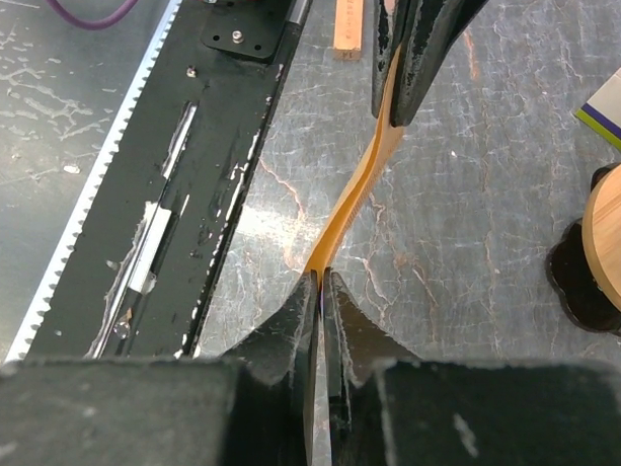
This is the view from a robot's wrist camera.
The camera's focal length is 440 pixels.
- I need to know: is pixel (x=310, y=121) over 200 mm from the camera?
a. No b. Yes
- b. Yes
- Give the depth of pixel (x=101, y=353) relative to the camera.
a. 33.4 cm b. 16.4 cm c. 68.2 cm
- a. 33.4 cm
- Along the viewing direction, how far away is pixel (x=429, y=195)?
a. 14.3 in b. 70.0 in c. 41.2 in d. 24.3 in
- a. 14.3 in
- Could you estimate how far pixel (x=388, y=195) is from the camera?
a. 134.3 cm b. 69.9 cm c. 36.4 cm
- c. 36.4 cm
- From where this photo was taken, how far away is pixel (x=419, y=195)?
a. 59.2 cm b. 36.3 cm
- b. 36.3 cm
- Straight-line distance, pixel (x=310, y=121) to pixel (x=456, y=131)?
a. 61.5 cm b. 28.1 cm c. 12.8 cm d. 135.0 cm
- c. 12.8 cm
